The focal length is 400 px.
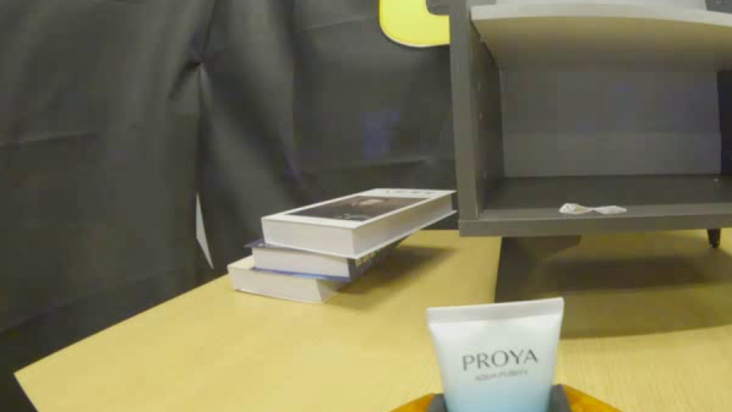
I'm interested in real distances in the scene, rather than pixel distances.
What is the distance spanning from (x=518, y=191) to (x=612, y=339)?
0.747ft

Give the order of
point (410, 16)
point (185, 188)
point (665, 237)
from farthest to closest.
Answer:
point (185, 188) → point (410, 16) → point (665, 237)

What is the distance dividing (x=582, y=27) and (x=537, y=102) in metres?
0.247

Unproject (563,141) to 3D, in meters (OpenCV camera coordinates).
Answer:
(0.289, -0.113, 0.521)

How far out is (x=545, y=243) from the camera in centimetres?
34.0

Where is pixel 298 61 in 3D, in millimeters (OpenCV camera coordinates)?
(-198, -409, 941)

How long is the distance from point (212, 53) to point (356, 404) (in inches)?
41.34

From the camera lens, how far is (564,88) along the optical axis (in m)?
0.502

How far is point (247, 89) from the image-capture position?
3.205 feet

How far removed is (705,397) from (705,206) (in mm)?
204

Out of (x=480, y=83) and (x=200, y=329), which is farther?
(x=200, y=329)

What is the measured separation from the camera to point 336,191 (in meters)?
0.975

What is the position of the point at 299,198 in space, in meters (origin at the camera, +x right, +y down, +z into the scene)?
(-0.178, -0.021, 1.025)

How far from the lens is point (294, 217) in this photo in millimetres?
538

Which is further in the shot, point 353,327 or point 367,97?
point 367,97

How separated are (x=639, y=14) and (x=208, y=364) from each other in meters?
0.572

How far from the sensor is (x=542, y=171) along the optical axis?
0.542 meters

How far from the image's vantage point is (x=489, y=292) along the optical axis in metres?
0.503

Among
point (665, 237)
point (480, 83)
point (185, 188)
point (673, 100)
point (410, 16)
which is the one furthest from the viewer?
point (185, 188)

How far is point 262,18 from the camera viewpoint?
0.935 metres

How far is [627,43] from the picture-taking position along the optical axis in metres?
0.314

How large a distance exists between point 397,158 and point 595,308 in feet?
1.998

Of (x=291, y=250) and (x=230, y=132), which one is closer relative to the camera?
(x=291, y=250)
